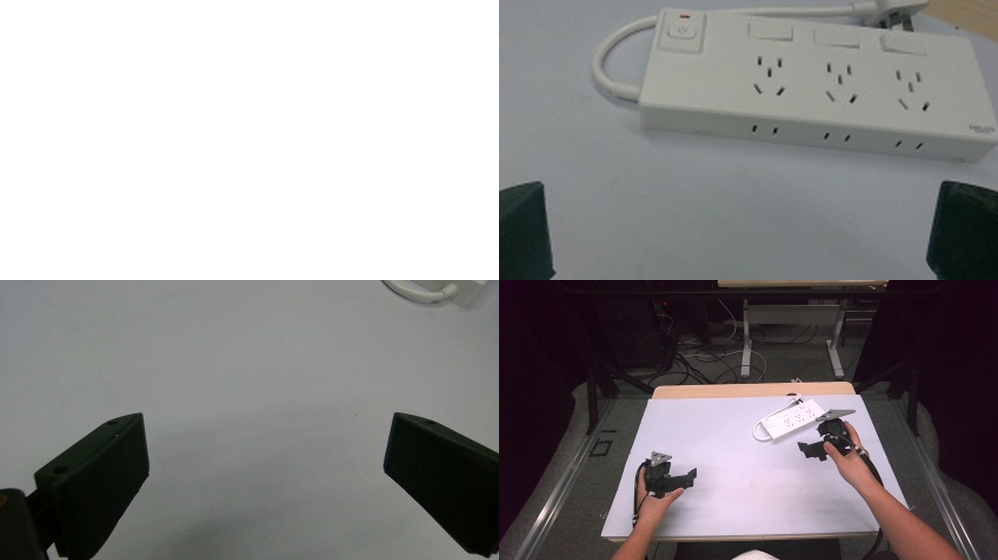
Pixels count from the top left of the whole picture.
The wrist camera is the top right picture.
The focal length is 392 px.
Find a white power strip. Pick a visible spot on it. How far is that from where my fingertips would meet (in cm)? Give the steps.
Where the fingertips would meet: pixel (731, 192), depth ≈ 11.2 cm
White power strip: pixel (823, 81), depth ≈ 24.0 cm
Ahead = object depth − fingertip depth = 24.0 − 11.2 = 12.8 cm
Right of the fingertips ≈ 6.6 cm
Down from the fingertips ≈ -6.1 cm
Total distance = √(ahead² + right² + down²) = √(12.8² + 6.6² + (-6.1)²) = 15.6 cm
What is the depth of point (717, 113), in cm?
22.9
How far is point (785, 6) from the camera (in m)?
0.31
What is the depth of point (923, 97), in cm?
23.6
